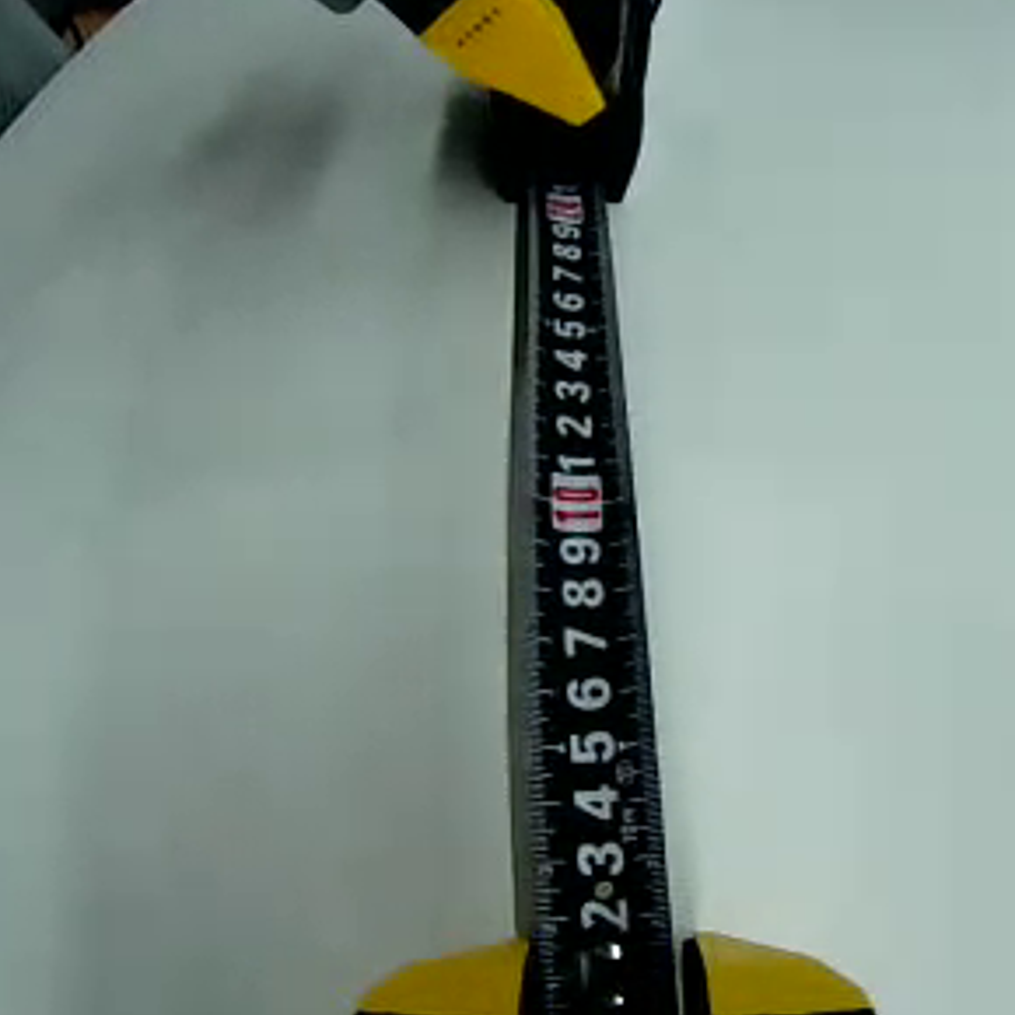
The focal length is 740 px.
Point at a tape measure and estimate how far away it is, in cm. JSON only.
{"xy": [589, 796], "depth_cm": 11.9}
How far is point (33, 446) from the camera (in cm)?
15.7
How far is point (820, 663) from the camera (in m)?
0.155
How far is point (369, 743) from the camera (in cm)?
13.9
